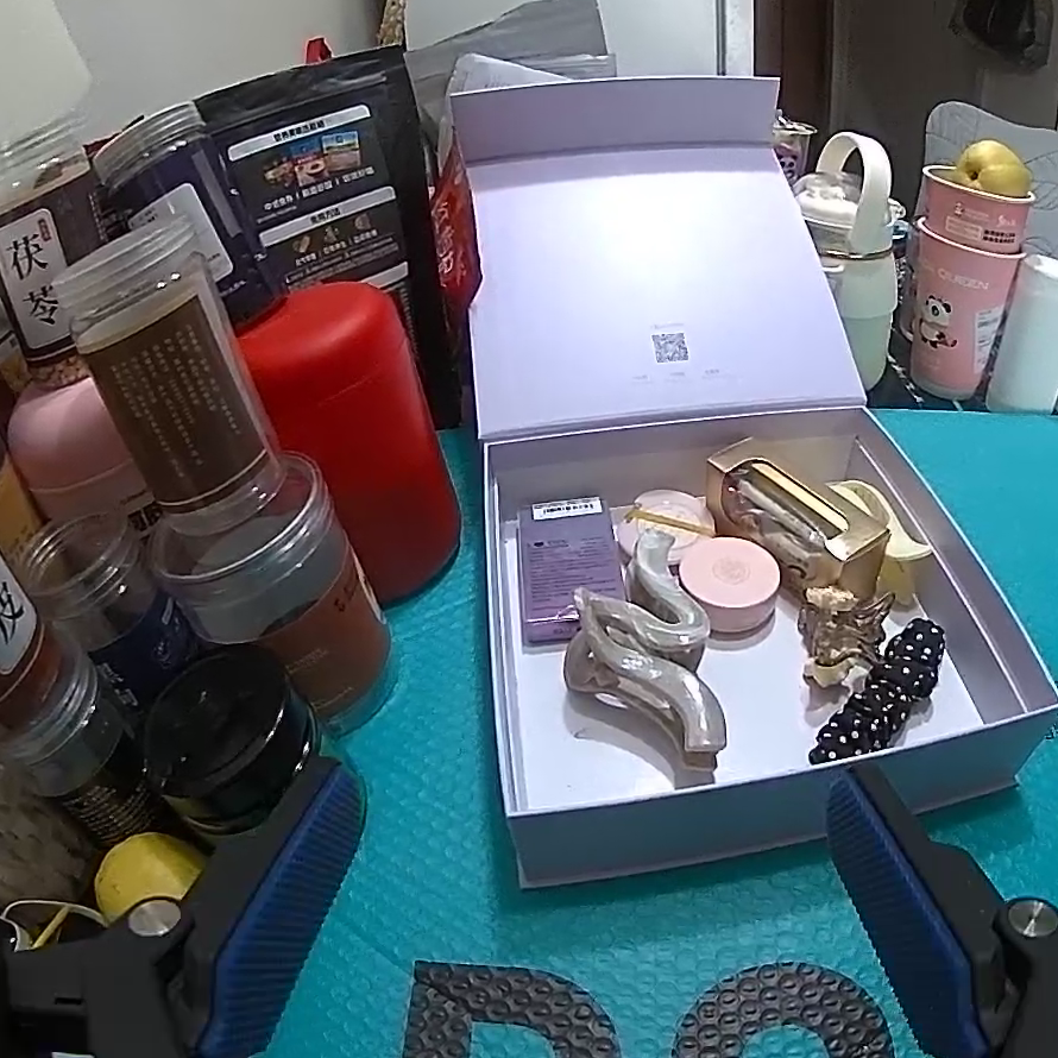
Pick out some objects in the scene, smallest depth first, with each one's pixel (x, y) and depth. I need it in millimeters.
clear plastic jar: [152, 333], 211 mm
black lidded jar: [226, 741], 233 mm
clear plastic jar: [89, 577], 249 mm
black lidded jar: [165, 163], 256 mm
clear plastic jar: [275, 567], 265 mm
red plastic canister: [332, 369], 297 mm
black pouch bag: [325, 161], 348 mm
pink round compact: [736, 580], 349 mm
purple small box: [565, 546], 382 mm
pink paper cup: [961, 214], 416 mm
pink paper cup: [961, 293], 455 mm

